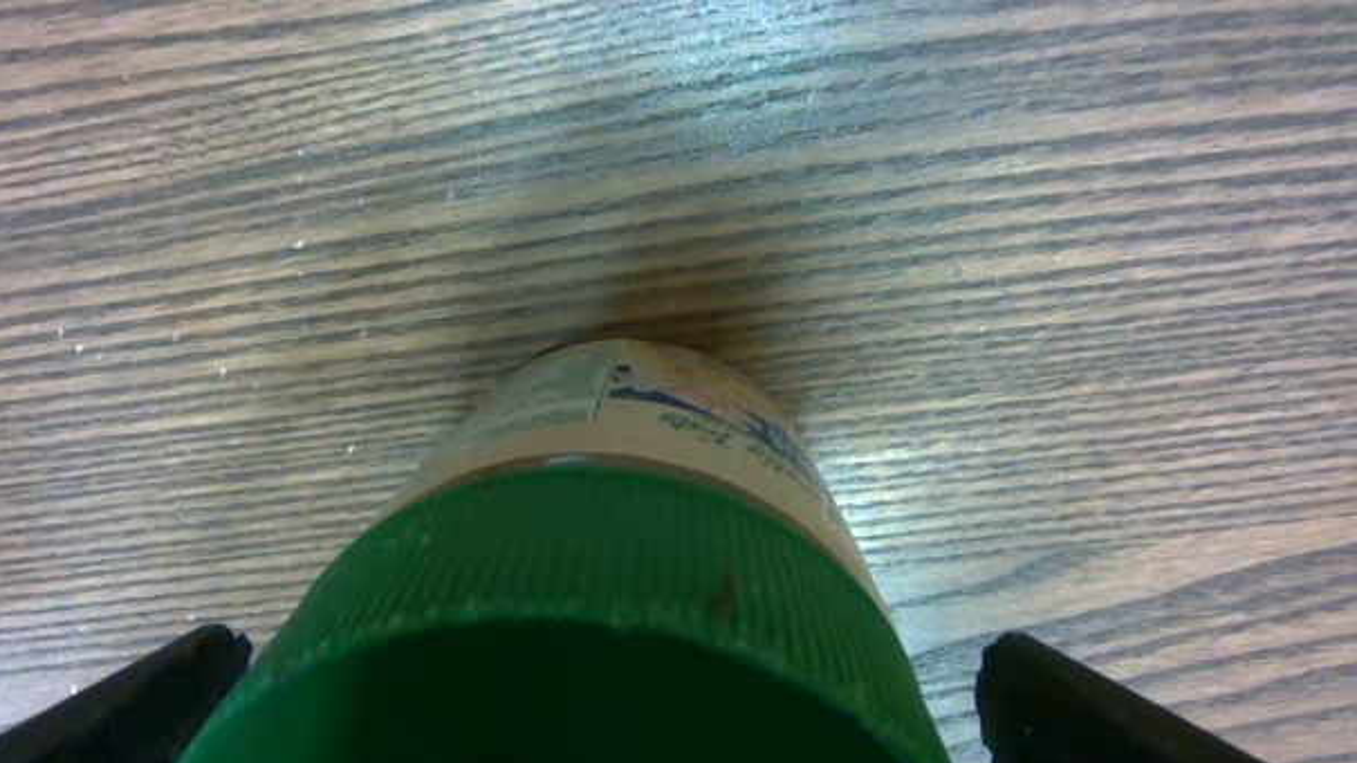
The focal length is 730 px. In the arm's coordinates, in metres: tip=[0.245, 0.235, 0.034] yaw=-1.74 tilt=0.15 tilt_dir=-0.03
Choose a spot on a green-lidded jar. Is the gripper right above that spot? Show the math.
Green-lidded jar: pixel (597, 636)
Spot straight below the gripper: (638, 527)
Offset right in the picture ≈ -0.001 m
Offset up in the picture ≈ 0.030 m (measured in the arm's xy plane; from this camera angle, the point appears below the landing spot)
Picture right, in the arm's axes = (cos(yaw), sin(yaw)) = (cos(-1.74), sin(-1.74)) = (-0.168, -0.986)
Picture up, in the arm's axes = (-sin(yaw), cos(yaw)) = (0.986, -0.168)
Move = offset right · picture right + offset up · picture up = -0.001 · (-0.168, -0.986) + 0.030 · (0.986, -0.168) = (0.030, -0.004) m
New position = tip + move = (0.245, 0.235) + (0.030, -0.004) = (0.275, 0.231) m
Distance to move = √(0.030² + (-0.004)²) = 0.030 m
Lined up (within 0.02 m)? 0.030 ≥ 0.02, so no
